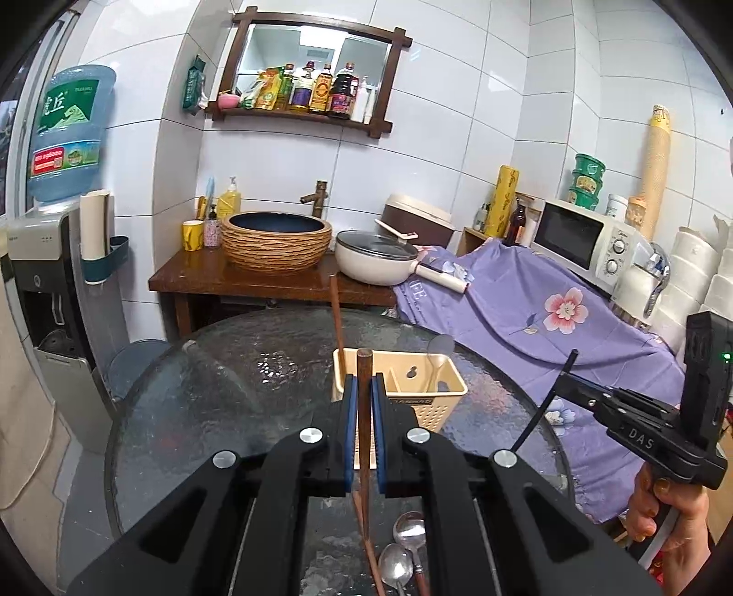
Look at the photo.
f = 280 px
I'd like to know how much farther the surface at (x=501, y=333) is than the spoon at (x=438, y=353) from where the camera is. Use centimeters.

Around 49.1 centimetres

How far is the white pan at (x=380, y=259) from where the picture was taken, in centimeters?

Around 84.2 centimetres

Range to the woven basin at (x=277, y=243), in centimeters?

Around 76.3 centimetres

nearer the camera? the wooden counter at (x=257, y=280) or the surface at (x=460, y=434)

The surface at (x=460, y=434)

Can you tell how far the surface at (x=486, y=387) is from the camera, in centimeters?

Around 55.6 centimetres

Estimate the depth separation of the surface at (x=542, y=188) relative to the surface at (x=592, y=332). Use centimeters.

Around 39.5 centimetres

farther from camera: the surface at (x=477, y=279) than the surface at (x=168, y=174)? (yes/no)

Yes

